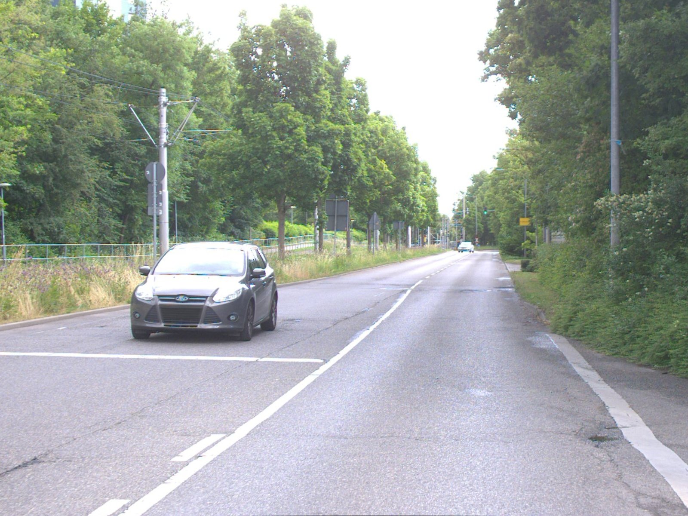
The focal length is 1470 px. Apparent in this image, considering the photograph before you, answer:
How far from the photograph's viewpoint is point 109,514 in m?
8.33

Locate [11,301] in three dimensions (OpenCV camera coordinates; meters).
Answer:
(-5.82, 0.75, 25.84)

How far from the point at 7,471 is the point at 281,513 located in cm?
231

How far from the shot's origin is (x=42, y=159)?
73.1 metres

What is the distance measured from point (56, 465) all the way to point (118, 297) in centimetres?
2239

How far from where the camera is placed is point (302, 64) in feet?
189

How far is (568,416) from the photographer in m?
13.3

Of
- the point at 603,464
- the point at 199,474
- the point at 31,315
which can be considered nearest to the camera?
the point at 199,474

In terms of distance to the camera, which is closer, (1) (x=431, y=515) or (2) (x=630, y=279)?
(1) (x=431, y=515)

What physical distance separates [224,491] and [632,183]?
16899mm

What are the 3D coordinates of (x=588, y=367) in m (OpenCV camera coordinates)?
(3.15, 1.39, 18.92)

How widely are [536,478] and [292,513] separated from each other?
204cm

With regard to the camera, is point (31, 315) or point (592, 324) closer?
point (592, 324)

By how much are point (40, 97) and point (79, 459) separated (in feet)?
192

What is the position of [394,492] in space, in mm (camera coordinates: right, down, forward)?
(317, 1458, 9218)

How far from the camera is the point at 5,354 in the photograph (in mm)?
19635

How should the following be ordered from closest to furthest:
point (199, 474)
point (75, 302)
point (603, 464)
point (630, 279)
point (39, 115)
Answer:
point (199, 474) < point (603, 464) < point (630, 279) < point (75, 302) < point (39, 115)

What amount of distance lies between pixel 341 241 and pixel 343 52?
33.9 feet

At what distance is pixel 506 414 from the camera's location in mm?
13182

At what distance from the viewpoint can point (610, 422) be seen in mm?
13300

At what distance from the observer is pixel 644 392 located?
15.8 meters

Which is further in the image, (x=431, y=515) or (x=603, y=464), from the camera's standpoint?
(x=603, y=464)

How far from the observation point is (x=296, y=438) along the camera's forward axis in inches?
456
